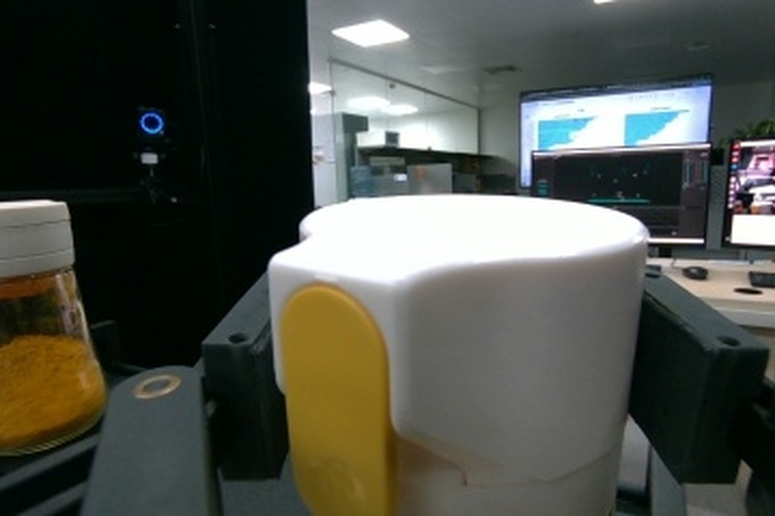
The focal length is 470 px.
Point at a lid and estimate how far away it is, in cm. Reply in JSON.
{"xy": [13, 241], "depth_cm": 23.4}
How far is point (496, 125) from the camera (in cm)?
580.0
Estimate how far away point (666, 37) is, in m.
4.385
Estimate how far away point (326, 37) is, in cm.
462.5
